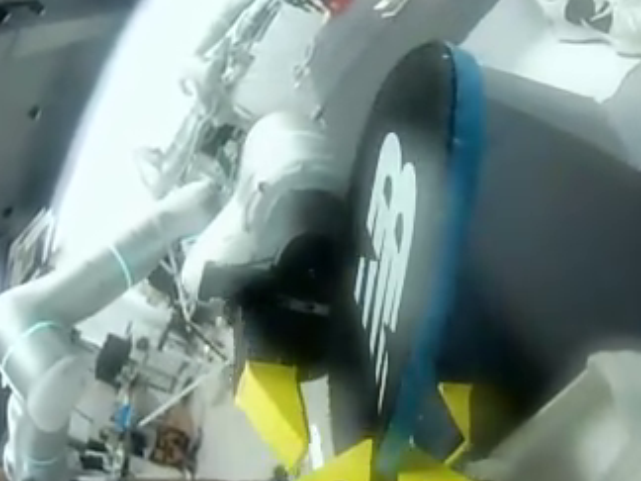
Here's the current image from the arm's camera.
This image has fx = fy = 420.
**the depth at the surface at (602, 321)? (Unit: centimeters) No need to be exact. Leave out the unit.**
30

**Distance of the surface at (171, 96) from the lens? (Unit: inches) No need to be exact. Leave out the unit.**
162

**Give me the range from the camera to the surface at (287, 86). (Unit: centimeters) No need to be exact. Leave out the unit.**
434

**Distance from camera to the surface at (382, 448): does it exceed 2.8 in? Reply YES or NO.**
YES

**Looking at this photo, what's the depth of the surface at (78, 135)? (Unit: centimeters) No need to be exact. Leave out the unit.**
401

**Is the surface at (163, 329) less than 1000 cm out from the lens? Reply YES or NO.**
YES

